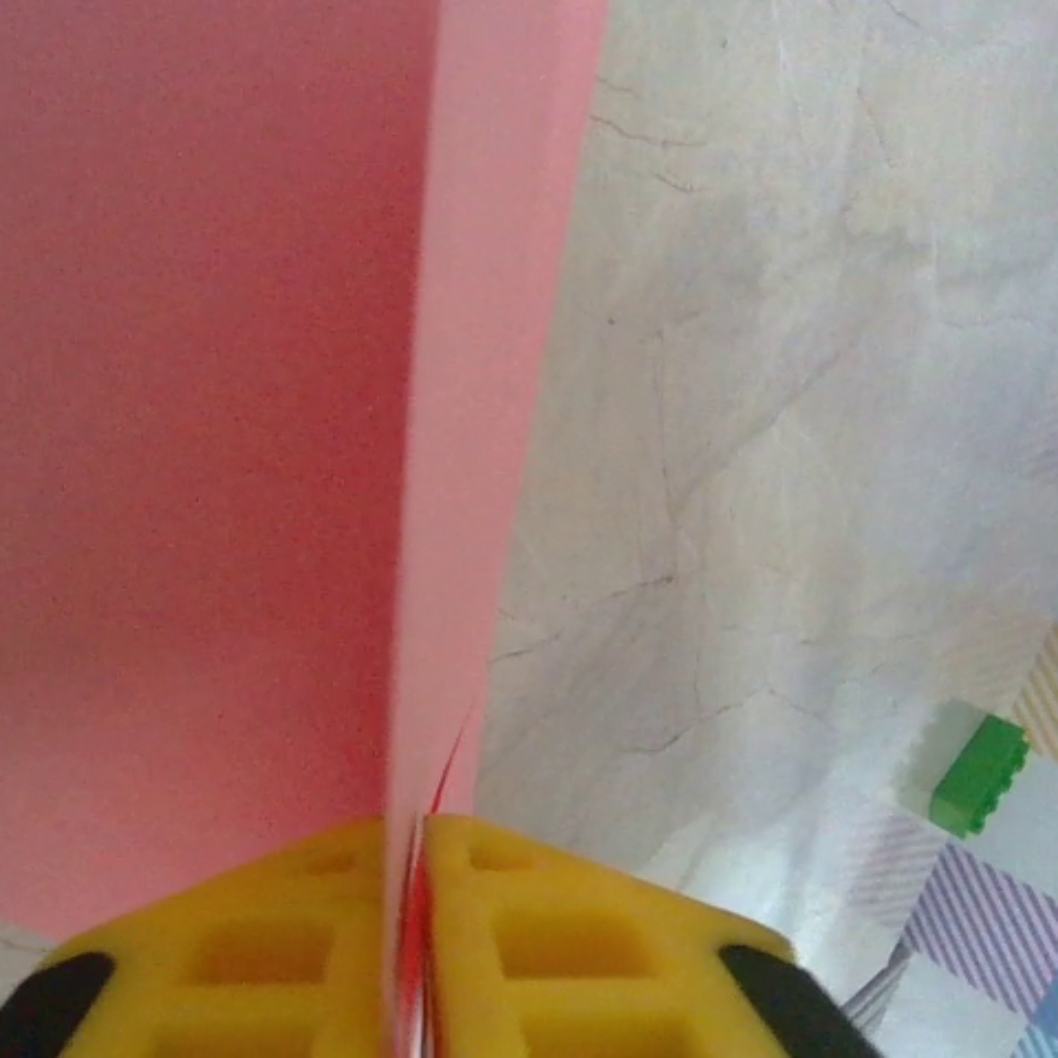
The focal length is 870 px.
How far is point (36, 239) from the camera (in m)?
0.081
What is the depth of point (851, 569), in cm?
25.8
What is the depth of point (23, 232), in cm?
8.0
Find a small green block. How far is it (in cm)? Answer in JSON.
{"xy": [979, 774], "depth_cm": 47.0}
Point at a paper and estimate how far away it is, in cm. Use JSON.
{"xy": [87, 439], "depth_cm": 9.1}
